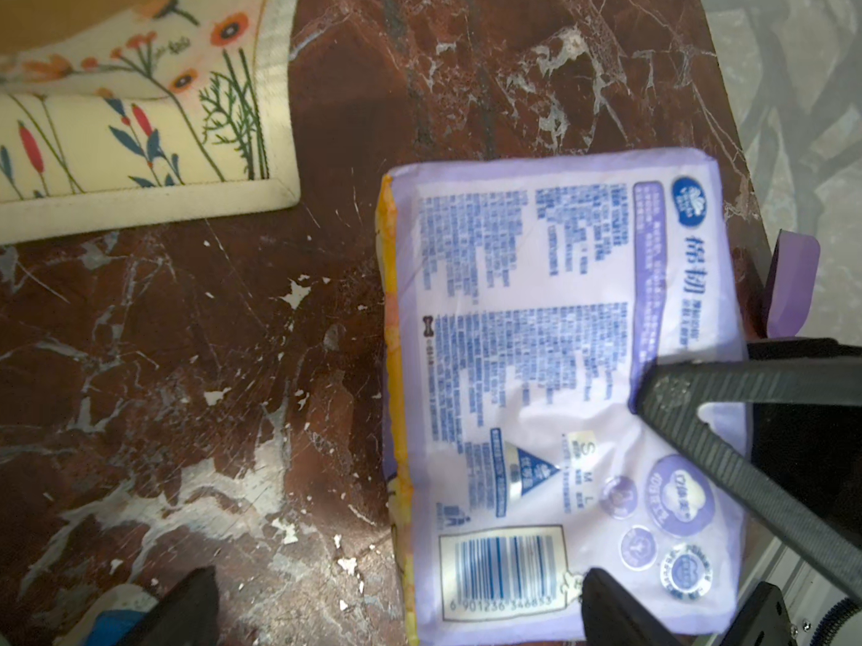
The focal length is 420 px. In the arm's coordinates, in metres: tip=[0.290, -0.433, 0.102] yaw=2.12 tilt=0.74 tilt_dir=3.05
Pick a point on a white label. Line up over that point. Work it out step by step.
White label: at (506, 568)
Where the gripper would land: (303, 508)
Offset right in the image ≈ 0.040 m
Offset up in the image ≈ -0.006 m
Image right, in the arm's axes = (cos(yaw), sin(yaw)) = (cos(2.12), sin(2.12)) = (-0.522, 0.853)
Image up, in the arm's axes = (-sin(yaw), cos(yaw)) = (-0.853, -0.522)
Move = offset right · image right + offset up · image up = 0.040 · (-0.522, 0.853) + (-0.006) · (-0.853, -0.522) = (-0.016, 0.037) m
Target = tip + move = (0.290, -0.433) + (-0.016, 0.037) = (0.274, -0.396) m
Length of the move = √((-0.016)² + 0.037²) = 0.040 m
Lined up already (within 0.02 m)? 0.040 ≥ 0.02, so no
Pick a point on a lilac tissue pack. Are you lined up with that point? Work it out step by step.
Lilac tissue pack: at (559, 271)
Where the gripper would land: (303, 508)
Offset right in the image ≈ 0.048 m
Offset up in the image ≈ 0.076 m
Image right, in the arm's axes = (cos(yaw), sin(yaw)) = (cos(2.12), sin(2.12)) = (-0.522, 0.853)
Image up, in the arm's axes = (-sin(yaw), cos(yaw)) = (-0.853, -0.522)
Move = offset right · image right + offset up · image up = 0.048 · (-0.522, 0.853) + 0.076 · (-0.853, -0.522) = (-0.090, 0.001) m
Target = tip + move = (0.290, -0.433) + (-0.090, 0.001) = (0.200, -0.432) m
Length of the move = √((-0.090)² + 0.001²) = 0.090 m
Lined up (within 0.02 m)? 0.090 ≥ 0.02, so no
